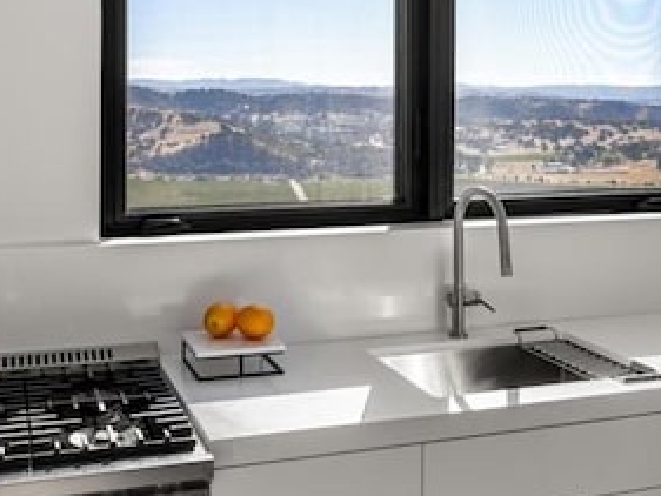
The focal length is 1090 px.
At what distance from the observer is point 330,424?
187cm

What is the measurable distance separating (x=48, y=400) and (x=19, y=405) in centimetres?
5

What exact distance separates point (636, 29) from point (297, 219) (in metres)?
1.05

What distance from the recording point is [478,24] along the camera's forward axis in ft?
8.74

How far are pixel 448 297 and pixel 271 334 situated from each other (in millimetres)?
495

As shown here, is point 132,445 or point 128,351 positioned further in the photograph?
point 128,351

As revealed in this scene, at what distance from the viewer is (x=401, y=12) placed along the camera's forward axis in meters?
2.60

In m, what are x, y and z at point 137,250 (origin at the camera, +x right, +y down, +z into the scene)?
(-0.41, 0.00, 2.34)

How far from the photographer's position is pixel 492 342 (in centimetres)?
245

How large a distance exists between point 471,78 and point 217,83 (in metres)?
0.64

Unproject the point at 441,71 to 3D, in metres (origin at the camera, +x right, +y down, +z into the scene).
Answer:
(0.27, -0.43, 2.61)

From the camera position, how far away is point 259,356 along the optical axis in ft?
7.17

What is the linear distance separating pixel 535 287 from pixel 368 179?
0.48 m

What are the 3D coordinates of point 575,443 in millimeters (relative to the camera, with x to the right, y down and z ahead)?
(447, 355, 2008)

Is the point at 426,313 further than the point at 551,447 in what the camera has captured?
Yes

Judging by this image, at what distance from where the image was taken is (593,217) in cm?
273

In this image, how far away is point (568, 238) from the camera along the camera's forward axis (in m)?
2.65

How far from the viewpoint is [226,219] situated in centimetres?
249

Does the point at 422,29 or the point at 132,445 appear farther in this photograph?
the point at 422,29

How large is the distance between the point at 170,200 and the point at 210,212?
0.31ft

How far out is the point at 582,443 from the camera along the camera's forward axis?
2013 mm
